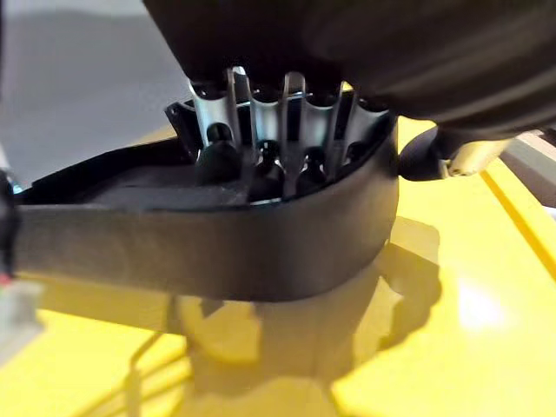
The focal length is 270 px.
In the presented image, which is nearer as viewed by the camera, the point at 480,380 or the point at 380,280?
the point at 480,380

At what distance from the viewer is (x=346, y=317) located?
9.5 cm

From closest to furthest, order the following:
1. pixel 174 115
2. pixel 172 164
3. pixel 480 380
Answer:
pixel 480 380 < pixel 174 115 < pixel 172 164

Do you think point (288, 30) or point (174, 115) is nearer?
point (288, 30)

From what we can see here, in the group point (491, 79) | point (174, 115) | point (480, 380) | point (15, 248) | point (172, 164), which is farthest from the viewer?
point (172, 164)

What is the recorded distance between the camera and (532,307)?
8.8 cm

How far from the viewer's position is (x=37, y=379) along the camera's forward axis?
3.58 inches

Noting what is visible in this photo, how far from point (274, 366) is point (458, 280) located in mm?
72

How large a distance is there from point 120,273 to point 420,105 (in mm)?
102

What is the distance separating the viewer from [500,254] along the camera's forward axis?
10.5cm

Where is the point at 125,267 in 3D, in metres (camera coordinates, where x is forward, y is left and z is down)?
(0.090, 0.052, 0.014)

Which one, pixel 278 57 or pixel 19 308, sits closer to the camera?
pixel 278 57

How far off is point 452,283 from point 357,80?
0.078 m

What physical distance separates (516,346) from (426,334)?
0.079 ft

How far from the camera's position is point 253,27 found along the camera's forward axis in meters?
0.061

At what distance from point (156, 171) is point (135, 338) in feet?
0.497

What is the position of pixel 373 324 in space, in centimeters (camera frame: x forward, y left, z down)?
(9.1, -3.0, 3.4)

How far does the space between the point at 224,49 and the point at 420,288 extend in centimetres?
9.9

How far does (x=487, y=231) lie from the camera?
0.115m

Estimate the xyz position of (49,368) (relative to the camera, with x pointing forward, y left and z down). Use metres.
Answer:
(0.094, 0.081, 0.050)

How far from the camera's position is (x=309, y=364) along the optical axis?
84 mm

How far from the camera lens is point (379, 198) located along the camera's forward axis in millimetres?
90

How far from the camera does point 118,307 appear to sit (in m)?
0.111
